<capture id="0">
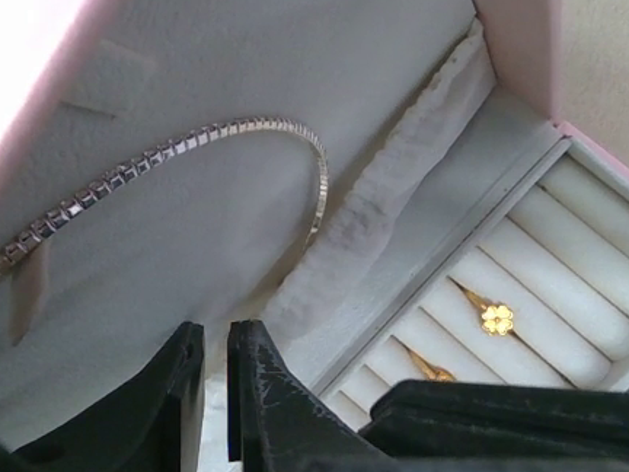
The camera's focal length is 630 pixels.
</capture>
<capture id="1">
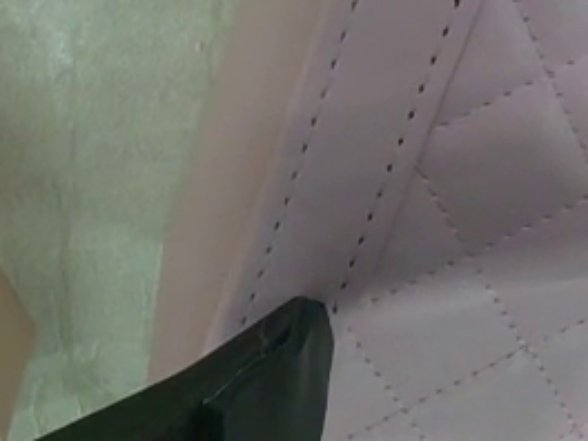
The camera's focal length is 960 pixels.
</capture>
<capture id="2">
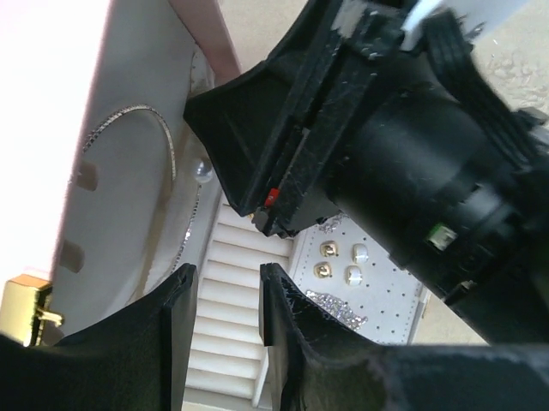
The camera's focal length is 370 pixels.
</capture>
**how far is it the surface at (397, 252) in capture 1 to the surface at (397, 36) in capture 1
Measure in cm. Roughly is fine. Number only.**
4

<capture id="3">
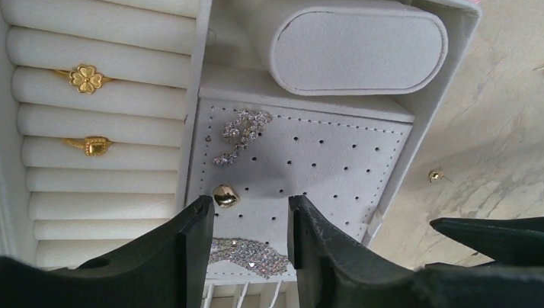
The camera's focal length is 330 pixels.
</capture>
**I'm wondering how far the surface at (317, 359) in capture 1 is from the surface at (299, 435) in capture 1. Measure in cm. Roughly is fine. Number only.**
1

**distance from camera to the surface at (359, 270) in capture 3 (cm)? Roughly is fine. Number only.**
7

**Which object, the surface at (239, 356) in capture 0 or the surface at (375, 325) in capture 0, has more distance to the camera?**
surface at (375, 325) in capture 0

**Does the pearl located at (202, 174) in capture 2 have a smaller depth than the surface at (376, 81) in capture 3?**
No

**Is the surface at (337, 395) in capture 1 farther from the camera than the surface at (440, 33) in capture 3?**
Yes

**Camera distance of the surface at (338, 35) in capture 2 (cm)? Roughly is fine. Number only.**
11

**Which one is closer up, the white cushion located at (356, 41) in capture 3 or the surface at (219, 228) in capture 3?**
white cushion located at (356, 41) in capture 3

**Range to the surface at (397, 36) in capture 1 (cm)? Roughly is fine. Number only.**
13

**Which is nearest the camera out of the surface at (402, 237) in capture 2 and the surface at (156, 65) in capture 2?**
surface at (402, 237) in capture 2

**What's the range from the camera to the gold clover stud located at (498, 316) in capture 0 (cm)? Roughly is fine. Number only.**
20

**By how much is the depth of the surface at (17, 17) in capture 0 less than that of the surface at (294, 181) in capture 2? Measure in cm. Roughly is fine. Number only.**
7

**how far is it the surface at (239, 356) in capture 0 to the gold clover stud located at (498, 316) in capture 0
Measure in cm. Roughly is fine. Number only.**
11

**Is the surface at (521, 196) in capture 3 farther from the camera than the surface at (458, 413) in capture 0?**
Yes

